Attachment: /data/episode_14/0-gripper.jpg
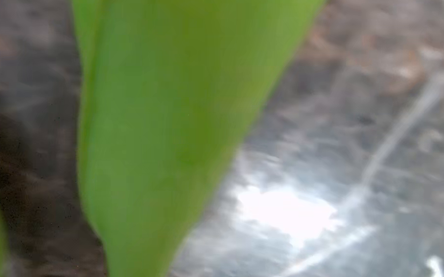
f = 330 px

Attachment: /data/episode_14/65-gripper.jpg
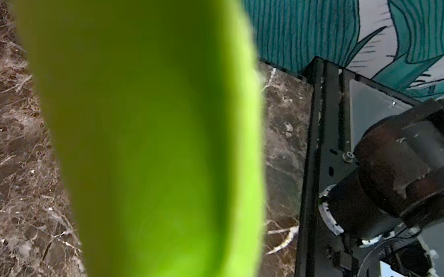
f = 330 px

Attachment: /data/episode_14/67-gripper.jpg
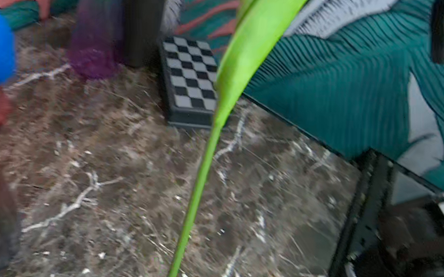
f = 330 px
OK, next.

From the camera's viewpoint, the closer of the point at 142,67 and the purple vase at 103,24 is the purple vase at 103,24.
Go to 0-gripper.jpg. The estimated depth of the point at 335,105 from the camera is 74 millimeters.
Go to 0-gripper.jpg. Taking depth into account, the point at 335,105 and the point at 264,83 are 16 millimeters apart.
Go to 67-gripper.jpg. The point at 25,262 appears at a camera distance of 353 millimeters.
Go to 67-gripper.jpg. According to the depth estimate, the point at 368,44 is 698 millimeters from the camera.
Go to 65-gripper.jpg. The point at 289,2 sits 599 millimeters from the camera.
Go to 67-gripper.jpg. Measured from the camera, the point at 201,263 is 456 millimeters away.
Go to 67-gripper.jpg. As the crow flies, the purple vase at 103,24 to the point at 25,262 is 392 millimeters.
